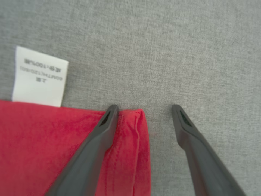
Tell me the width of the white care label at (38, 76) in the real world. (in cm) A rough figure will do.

3 cm or so.

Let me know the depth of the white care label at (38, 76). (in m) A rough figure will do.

The depth is 0.08 m.

